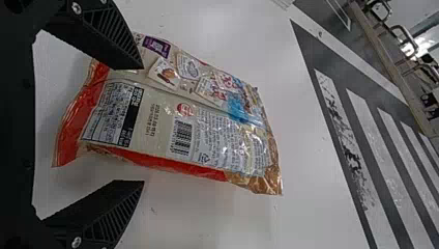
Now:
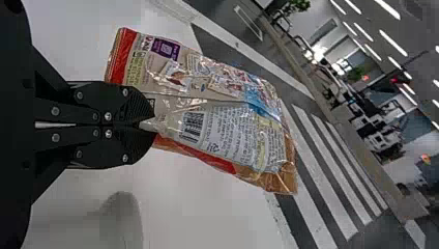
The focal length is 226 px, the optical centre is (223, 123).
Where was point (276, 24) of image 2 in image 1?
[370, 11]
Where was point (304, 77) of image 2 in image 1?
[398, 76]
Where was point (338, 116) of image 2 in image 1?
[437, 129]
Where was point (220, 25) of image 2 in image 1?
[303, 11]
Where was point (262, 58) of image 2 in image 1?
[347, 51]
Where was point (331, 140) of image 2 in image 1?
[424, 157]
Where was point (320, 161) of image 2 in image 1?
[405, 180]
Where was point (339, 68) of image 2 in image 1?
out of view
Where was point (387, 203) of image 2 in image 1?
out of view
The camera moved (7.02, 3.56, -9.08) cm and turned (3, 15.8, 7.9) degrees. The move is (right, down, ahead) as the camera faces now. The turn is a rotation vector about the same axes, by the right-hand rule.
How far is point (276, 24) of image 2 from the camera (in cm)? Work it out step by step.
Match in image 1: (370, 11)
Lens distortion: small
Corrected for the turn = (370, 11) rotated by (-3, -15.8, -7.9) degrees = (278, 25)
Disparity in x = 278 − 276 = 2 px, too small to triangulate
Depth by eye ≈ 893.4 cm
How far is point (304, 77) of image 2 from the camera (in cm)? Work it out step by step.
Match in image 1: (398, 76)
Lens distortion: small
Corrected for the turn = (398, 76) rotated by (-3, -15.8, -7.9) degrees = (307, 78)
Disparity in x = 307 − 304 = 3 px, too small to triangulate
Depth by eye ≈ 672.4 cm
